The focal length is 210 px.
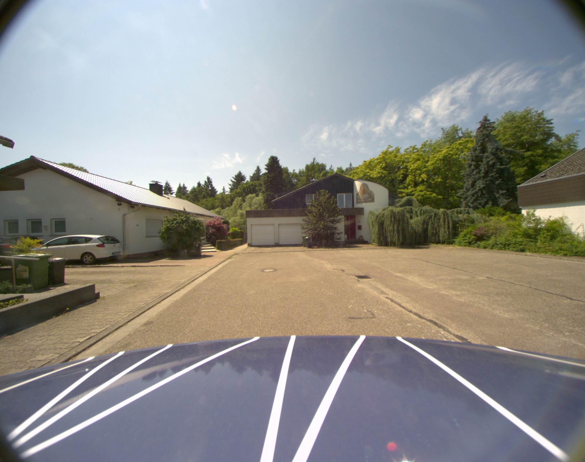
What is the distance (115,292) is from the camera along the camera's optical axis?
6.21m

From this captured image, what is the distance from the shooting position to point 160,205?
16380mm

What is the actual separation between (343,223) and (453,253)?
9399 mm

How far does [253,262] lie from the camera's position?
38.6ft

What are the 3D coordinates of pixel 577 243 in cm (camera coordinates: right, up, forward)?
(1311, -45, 949)

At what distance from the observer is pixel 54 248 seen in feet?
35.0

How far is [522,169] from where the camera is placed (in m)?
32.5

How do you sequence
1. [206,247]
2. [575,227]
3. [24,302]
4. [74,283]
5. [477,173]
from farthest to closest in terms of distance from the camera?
[477,173] > [206,247] > [575,227] > [74,283] > [24,302]

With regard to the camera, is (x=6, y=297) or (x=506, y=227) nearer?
(x=6, y=297)

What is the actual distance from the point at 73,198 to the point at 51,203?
1.44 metres

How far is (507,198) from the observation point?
26.9 m

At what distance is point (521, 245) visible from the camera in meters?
11.3

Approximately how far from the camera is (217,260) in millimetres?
12816

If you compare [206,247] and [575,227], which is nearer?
[575,227]

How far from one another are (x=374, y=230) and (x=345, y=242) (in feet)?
11.3

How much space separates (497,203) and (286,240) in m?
28.3

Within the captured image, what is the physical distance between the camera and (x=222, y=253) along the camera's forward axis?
1678cm

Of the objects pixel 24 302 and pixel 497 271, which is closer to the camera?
pixel 24 302

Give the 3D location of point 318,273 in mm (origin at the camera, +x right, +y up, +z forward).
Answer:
(978, -1611, 8213)

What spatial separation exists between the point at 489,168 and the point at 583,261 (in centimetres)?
2567

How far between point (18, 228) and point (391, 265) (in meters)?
22.2

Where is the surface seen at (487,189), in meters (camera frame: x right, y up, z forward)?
(25.67, 5.75, 27.17)

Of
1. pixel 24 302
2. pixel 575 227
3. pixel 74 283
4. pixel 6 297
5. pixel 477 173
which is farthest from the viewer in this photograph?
pixel 477 173
